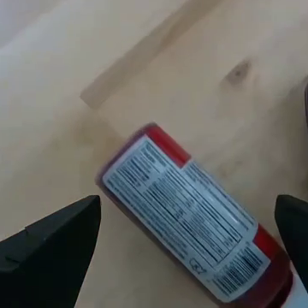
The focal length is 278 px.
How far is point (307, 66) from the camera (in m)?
0.15
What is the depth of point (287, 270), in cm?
10.1
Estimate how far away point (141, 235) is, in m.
0.13
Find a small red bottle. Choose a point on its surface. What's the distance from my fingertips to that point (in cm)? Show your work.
Where the fingertips would meet: pixel (190, 204), depth ~ 11.0 cm
Small red bottle: pixel (193, 224), depth ~ 9.9 cm
Forward = object depth - fingertip depth = 9.9 - 11.0 = -1.1 cm
Right of the fingertips ~ 0.0 cm
Down from the fingertips ~ 0.5 cm
Total distance = sqrt(forward**2 + right**2 + down**2) = sqrt((-1.1)**2 + 0.0**2 + 0.5**2) = 1.2 cm
